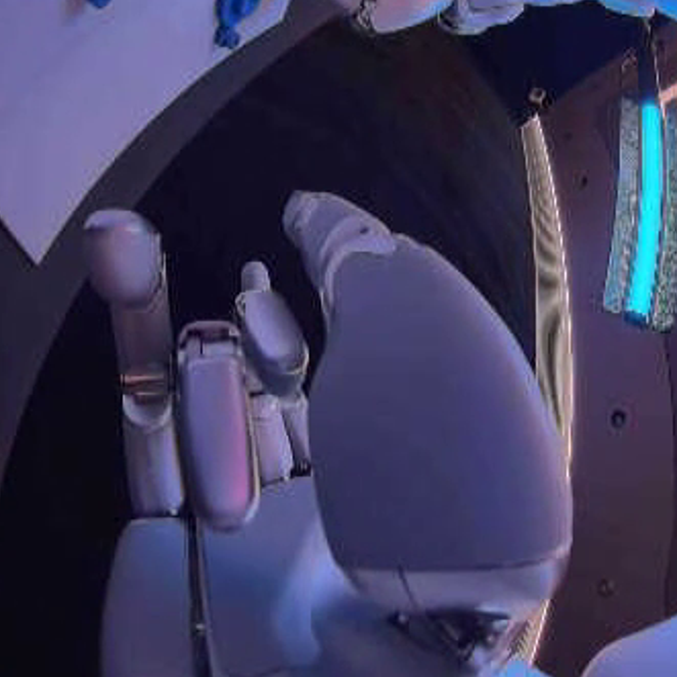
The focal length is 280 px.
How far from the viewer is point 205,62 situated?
7.97 inches

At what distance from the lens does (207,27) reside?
166mm

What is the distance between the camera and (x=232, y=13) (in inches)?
6.58

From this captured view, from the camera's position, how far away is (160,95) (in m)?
0.17

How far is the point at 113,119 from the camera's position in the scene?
0.447 ft

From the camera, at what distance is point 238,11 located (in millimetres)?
170

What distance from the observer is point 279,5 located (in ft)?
0.81

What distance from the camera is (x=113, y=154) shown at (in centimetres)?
16.1
